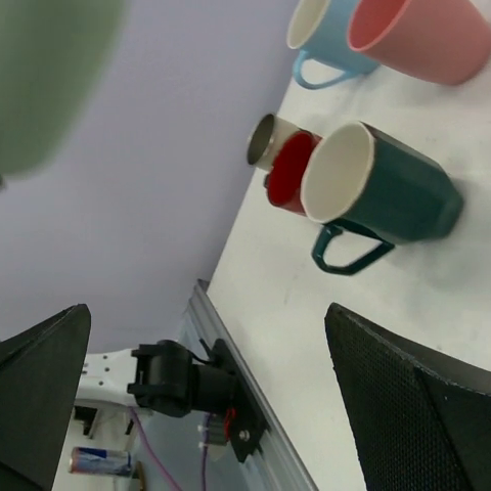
[INFO] the dark teal mug seen at (370,186) ↔ the red cup seen at (291,161) distance (cm): 19.7
[INFO] the dark teal mug seen at (370,186) width, estimated (cm): 10.6
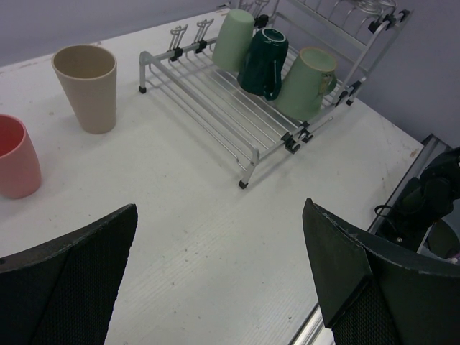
[INFO] the dark teal mug seen at (259,77) ↔ the pink cup seen at (19,167) distance (cm): 42.0
[INFO] the sage green cup seen at (310,79) width, estimated (cm): 8.4
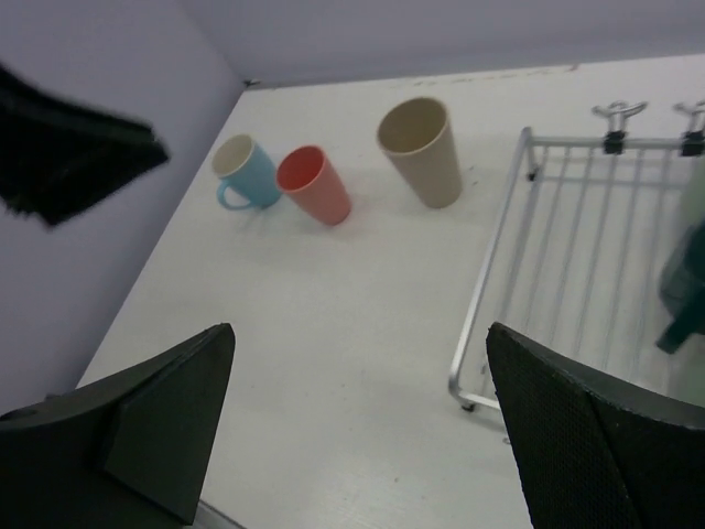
[INFO] the blue mug seen at (240,164) ↔ the red cup seen at (322,198) distance (cm): 14.8
[INFO] the red cup seen at (322,198) width, estimated (cm): 6.6
